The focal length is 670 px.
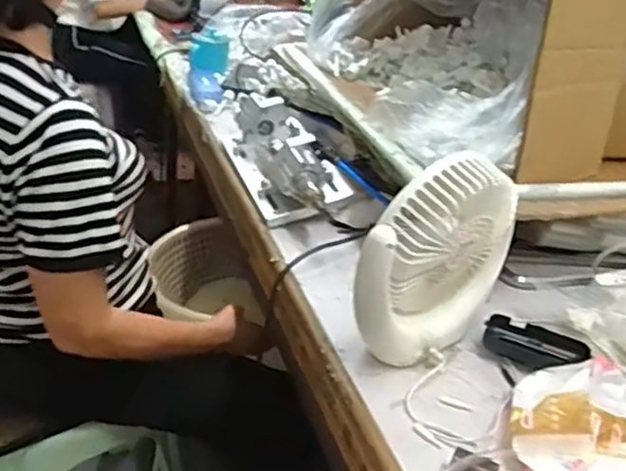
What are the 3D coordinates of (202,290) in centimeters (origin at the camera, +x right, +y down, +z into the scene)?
(-20.5, 10.1, 123.2)

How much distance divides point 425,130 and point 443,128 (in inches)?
0.87

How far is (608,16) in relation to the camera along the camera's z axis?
30.68 inches

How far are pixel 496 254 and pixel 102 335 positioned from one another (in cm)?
44.7

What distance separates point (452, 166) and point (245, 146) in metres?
0.528

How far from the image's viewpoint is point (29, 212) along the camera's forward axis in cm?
68.5

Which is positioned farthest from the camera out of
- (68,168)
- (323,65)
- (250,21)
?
(250,21)

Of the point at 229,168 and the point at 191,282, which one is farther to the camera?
the point at 191,282

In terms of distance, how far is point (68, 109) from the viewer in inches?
26.18

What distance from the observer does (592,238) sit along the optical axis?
3.098ft

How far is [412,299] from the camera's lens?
0.655m

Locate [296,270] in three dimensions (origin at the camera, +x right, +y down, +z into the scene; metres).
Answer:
(-0.021, 0.043, 0.832)

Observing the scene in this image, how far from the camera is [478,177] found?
61.6cm

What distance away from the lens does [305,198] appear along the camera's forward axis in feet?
2.865

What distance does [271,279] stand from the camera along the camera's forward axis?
82.1cm

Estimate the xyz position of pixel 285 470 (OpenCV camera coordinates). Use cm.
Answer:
(-4.3, 37.6, 106.4)

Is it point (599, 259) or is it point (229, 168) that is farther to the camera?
point (229, 168)

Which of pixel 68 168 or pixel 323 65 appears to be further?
pixel 323 65

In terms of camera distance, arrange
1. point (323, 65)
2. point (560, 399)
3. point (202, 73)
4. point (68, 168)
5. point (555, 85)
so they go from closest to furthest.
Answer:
point (560, 399) < point (68, 168) < point (555, 85) < point (323, 65) < point (202, 73)

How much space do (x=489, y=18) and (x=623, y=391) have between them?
22.92 inches

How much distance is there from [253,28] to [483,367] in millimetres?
1147

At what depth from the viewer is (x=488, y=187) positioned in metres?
0.614

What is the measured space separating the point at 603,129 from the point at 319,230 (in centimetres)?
39.9
